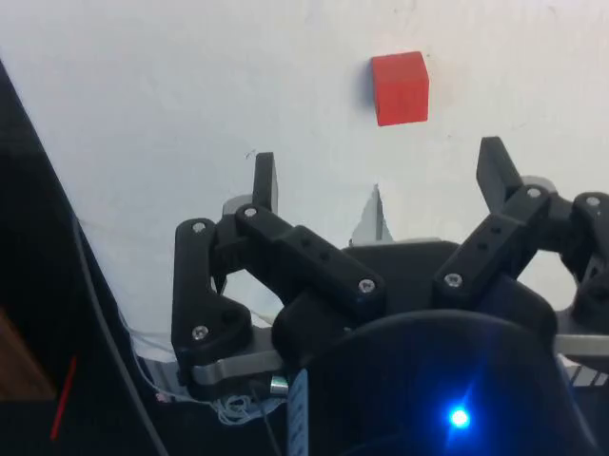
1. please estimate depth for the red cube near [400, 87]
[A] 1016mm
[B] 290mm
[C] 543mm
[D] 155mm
C
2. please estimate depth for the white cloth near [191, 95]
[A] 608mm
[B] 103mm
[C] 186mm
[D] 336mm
A
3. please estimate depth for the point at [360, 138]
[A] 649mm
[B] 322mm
A
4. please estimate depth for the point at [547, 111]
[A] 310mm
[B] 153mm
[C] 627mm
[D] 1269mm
C
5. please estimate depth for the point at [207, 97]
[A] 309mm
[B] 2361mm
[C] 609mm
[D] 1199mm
C
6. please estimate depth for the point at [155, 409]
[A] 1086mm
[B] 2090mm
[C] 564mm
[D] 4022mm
A
